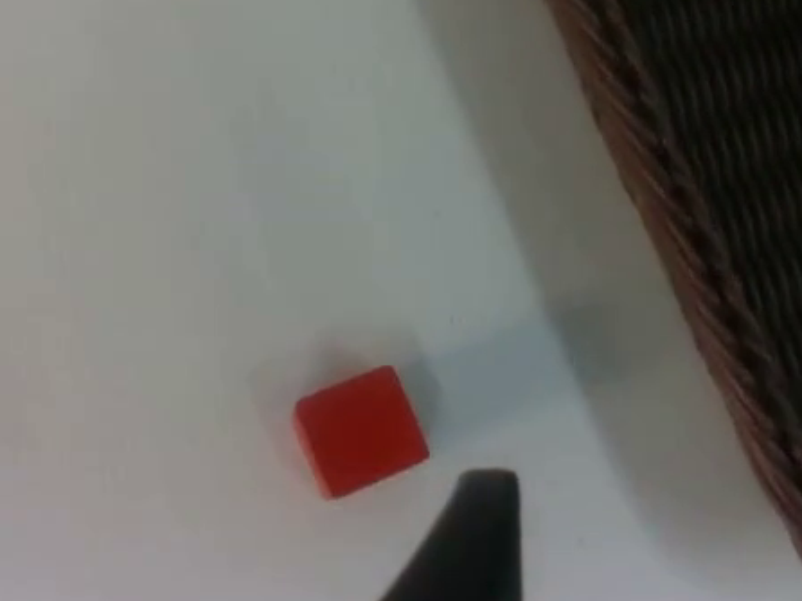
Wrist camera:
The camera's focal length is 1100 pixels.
Measured side to side, is the red block larger than 0.015 m?
Yes
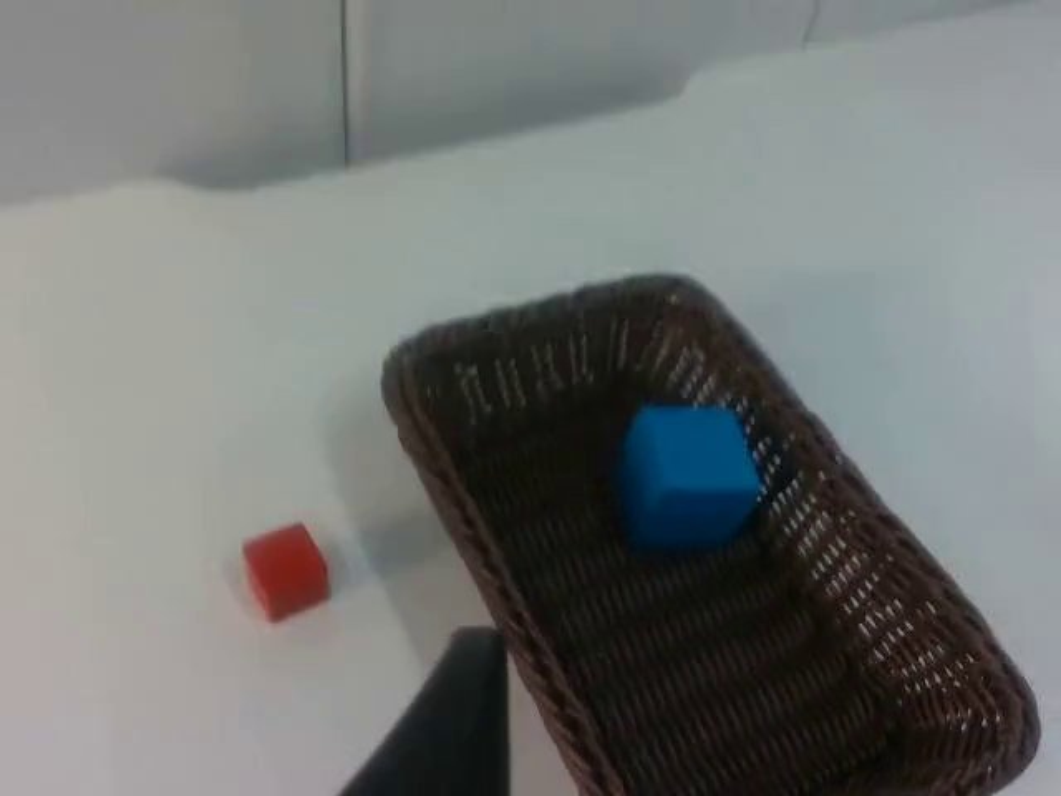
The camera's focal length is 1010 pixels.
Measured side to side, is the small blue cube larger than 0.1 m?
No
